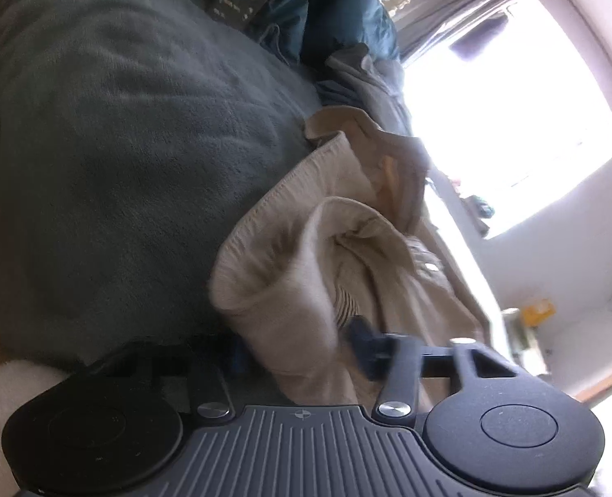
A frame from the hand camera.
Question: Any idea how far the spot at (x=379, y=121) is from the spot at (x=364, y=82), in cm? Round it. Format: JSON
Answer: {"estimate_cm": 10}

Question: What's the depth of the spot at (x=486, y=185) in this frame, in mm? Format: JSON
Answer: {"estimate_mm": 2182}

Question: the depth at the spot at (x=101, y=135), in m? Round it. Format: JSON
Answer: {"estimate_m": 0.14}

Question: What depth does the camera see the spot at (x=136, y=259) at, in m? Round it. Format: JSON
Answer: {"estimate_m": 0.12}

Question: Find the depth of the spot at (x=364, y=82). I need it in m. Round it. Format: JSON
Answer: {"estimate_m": 0.53}

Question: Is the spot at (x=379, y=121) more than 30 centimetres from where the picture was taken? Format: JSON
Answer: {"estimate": true}

